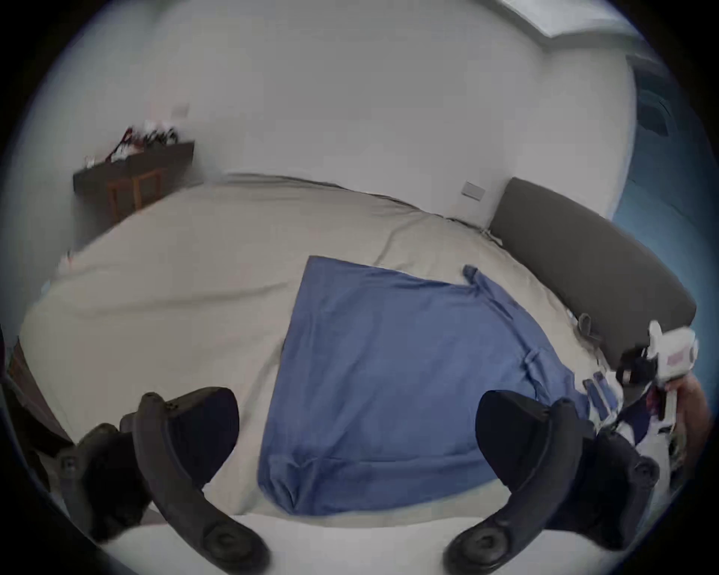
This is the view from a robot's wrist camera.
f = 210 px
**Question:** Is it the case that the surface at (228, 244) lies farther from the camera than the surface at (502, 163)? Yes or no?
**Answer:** no

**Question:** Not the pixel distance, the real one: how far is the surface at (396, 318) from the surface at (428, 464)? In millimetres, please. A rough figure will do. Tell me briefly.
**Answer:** About 273 millimetres apart.

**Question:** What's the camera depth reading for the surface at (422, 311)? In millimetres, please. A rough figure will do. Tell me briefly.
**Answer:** Depth: 456 millimetres.

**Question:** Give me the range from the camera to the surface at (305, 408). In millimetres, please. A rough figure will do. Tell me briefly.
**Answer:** Roughly 230 millimetres.

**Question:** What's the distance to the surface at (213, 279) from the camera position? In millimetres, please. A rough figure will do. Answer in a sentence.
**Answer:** The camera is 381 millimetres from the surface at (213, 279).

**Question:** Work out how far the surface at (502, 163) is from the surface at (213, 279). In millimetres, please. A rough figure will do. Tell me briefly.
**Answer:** Somewhere around 1786 millimetres.

